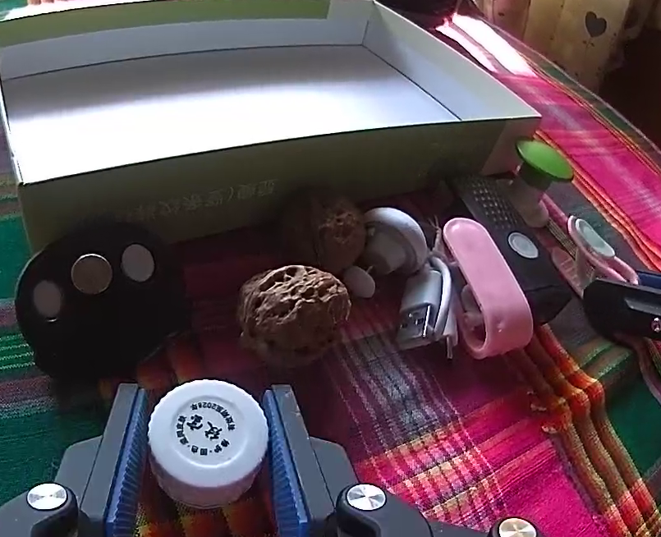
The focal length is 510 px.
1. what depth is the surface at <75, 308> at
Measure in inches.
4.6 inches from the camera.
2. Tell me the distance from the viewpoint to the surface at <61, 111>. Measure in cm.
Roughly 19.8 centimetres.
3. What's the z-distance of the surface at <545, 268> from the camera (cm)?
Looks like 17.4 centimetres.
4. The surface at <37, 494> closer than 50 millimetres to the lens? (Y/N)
N
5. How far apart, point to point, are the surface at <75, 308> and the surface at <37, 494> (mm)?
About 59 millimetres.
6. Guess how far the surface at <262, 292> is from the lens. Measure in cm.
It's about 12.9 centimetres away.
